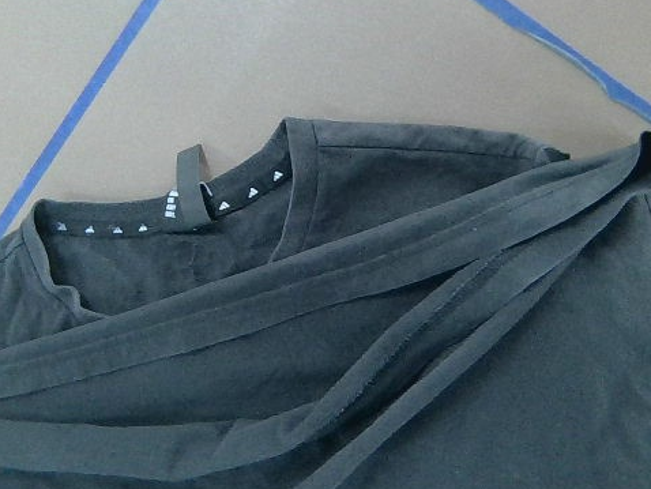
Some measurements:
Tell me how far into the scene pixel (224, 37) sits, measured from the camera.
~0.389m
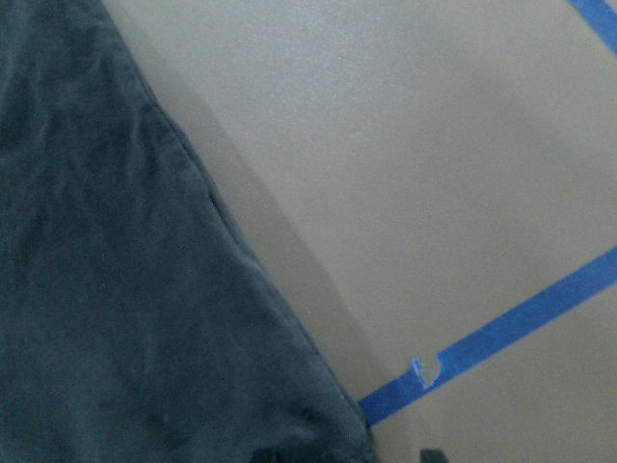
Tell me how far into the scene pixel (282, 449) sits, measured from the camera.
~0.158m
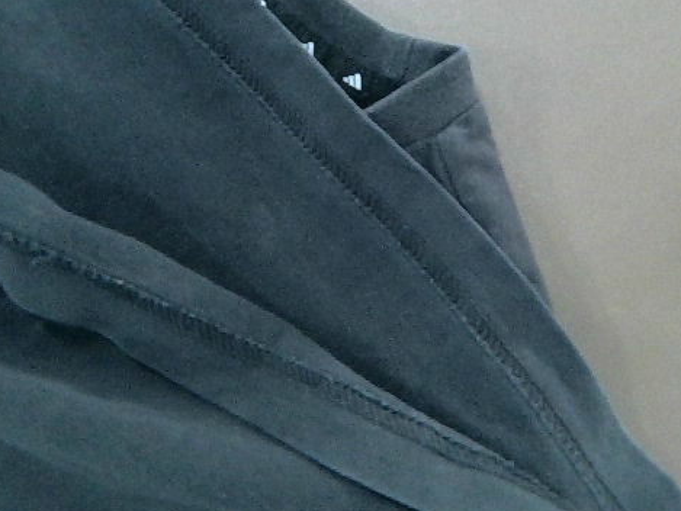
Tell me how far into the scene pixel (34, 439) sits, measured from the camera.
~0.188m
